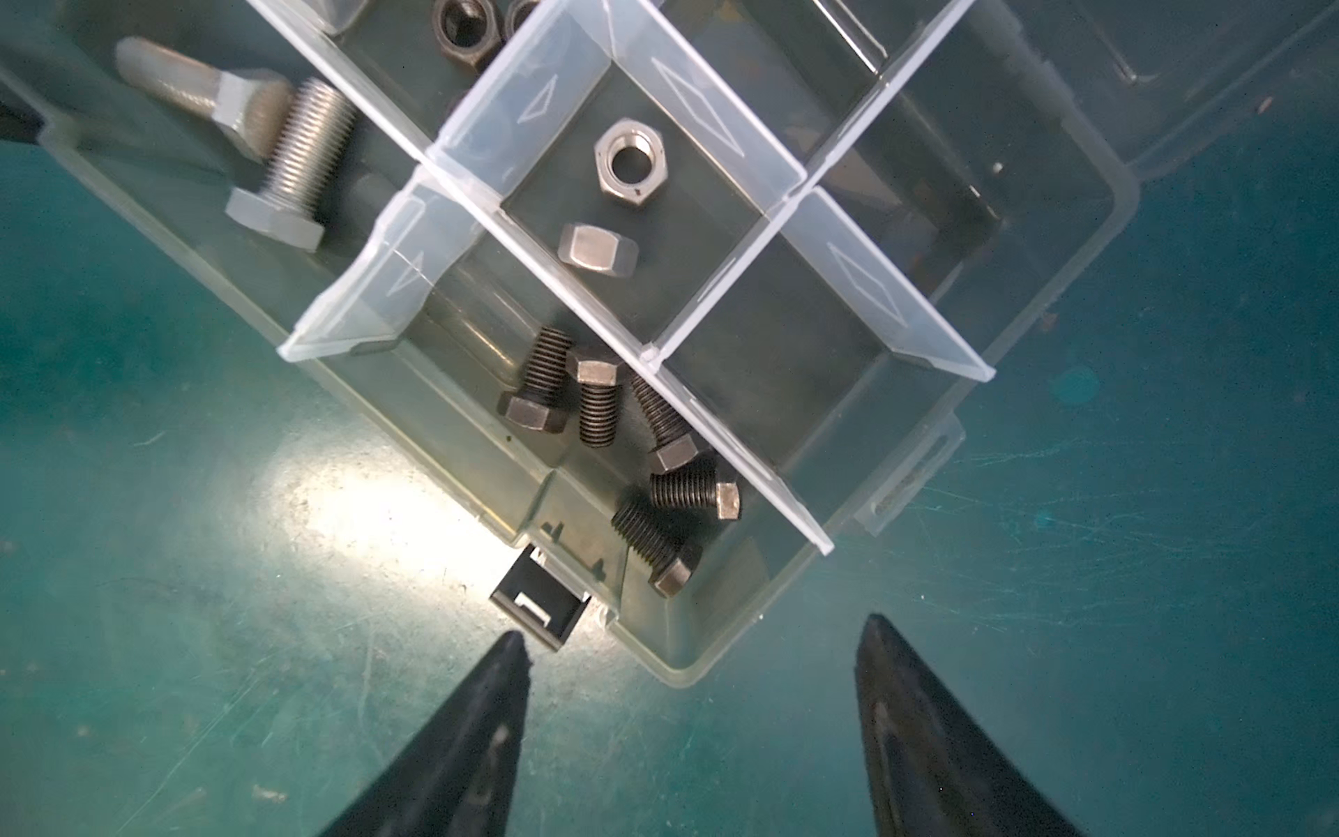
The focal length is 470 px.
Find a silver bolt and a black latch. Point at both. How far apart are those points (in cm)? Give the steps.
Silver bolt: pixel (244, 100), depth ≈ 13.5 cm
Black latch: pixel (532, 594), depth ≈ 14.0 cm
Gap in the image plane ≈ 15.7 cm
Depth gap = 14.0 - 13.5 = 0.5 cm
Total distance = √(gap in the image plane² + depth gap²) = √(15.7² + 0.5²) = 15.7 cm
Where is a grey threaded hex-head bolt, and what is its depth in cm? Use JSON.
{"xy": [276, 210], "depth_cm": 14.5}
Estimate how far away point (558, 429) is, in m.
0.169
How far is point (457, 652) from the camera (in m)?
0.195
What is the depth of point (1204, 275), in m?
0.186
